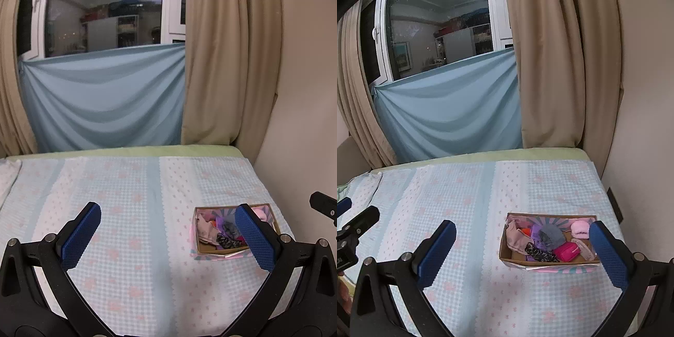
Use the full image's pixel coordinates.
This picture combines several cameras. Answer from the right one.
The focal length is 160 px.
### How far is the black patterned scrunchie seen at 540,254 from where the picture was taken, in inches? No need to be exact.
18

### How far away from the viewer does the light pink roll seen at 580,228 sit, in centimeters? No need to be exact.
46

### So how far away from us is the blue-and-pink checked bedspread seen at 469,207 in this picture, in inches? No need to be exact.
28

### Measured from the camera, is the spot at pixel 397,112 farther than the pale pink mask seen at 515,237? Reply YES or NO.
YES

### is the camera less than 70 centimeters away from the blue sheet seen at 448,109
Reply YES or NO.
NO

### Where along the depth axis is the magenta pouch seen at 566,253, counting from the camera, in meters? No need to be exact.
0.39

